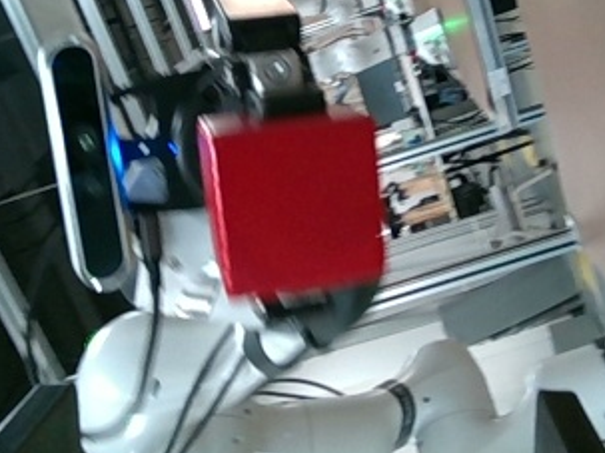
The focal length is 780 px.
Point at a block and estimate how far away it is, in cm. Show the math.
Location: (292, 202)
Edges: (285, 118), (300, 293)
Span in the image = √((300 - 285)² + (293 - 118)²) = 176 px
True span ≈ 5.4 cm
Distance = focal length · true span / span in the image = 780 · 5.4 / 176 = 23.9 cm
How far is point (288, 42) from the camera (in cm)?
30.0
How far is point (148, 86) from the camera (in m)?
0.344
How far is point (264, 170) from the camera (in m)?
0.233
